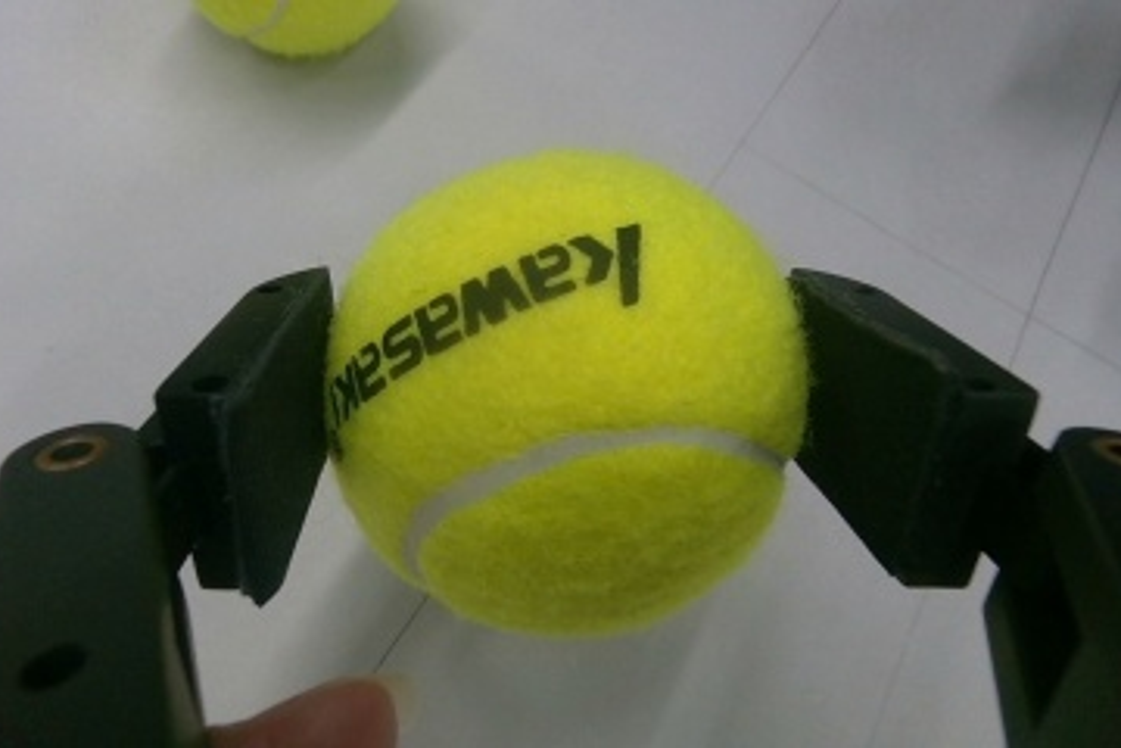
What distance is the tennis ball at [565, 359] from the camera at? Approximately 3.1 in.
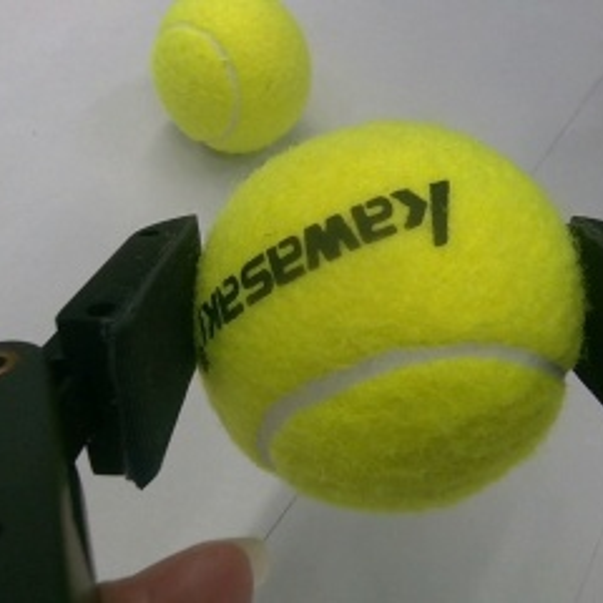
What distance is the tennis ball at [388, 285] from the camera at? Approximately 3.1 in.
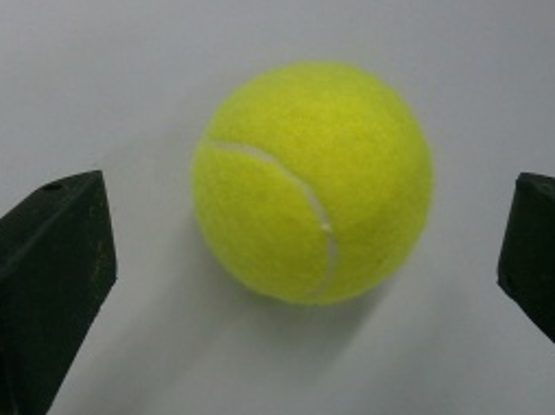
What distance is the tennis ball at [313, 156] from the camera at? Approximately 4.2 in.
